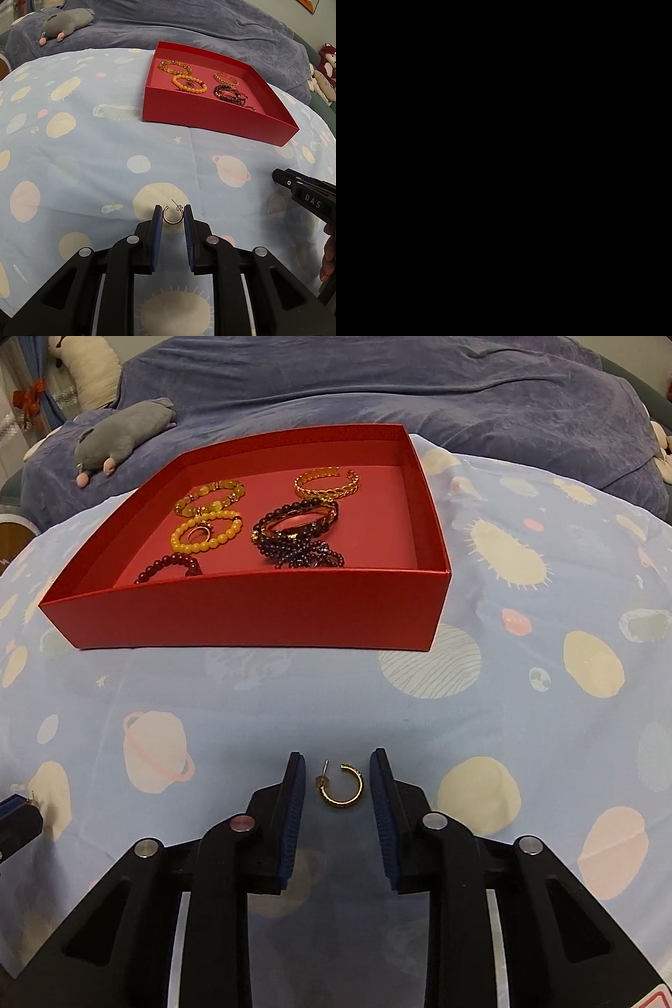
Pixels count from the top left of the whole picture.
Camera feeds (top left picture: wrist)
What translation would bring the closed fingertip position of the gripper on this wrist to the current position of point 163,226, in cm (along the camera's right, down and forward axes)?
(-0.7, 1.6, 0.1)

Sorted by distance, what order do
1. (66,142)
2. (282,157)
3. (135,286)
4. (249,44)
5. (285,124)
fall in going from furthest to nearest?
1. (249,44)
2. (282,157)
3. (285,124)
4. (66,142)
5. (135,286)

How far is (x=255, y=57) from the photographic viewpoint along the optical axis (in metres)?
0.723

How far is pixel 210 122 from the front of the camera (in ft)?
0.628

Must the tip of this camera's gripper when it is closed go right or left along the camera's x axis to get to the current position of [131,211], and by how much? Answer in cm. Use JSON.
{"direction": "left", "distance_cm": 3.6}

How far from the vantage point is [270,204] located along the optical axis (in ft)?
0.529

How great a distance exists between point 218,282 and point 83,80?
1.041 feet

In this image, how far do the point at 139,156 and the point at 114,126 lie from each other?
0.053m

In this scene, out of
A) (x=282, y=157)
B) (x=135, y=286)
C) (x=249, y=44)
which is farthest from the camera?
(x=249, y=44)

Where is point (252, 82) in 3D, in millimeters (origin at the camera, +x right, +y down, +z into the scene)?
(202, -206, 305)

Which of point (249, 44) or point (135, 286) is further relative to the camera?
point (249, 44)

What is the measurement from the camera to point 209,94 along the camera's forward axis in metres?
0.257

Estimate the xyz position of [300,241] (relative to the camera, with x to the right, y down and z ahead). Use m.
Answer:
(0.174, 0.099, 0.138)

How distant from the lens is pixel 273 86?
40.3 centimetres

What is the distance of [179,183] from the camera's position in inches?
6.13

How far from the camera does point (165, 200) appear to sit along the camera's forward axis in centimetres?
14.5

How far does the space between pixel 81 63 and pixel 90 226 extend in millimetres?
343

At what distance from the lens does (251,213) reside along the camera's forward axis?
151 millimetres

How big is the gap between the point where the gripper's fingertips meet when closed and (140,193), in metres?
0.033

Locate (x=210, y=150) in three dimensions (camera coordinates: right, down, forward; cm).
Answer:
(5.1, -2.1, 18.6)

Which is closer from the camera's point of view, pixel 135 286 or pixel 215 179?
pixel 135 286

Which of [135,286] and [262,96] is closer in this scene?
[135,286]

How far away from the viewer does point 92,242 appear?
0.112 m

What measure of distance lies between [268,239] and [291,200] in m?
0.075

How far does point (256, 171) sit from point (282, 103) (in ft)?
0.527

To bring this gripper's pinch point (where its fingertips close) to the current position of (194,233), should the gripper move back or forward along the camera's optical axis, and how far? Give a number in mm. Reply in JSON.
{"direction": "back", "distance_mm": 45}

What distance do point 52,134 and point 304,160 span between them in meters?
0.414
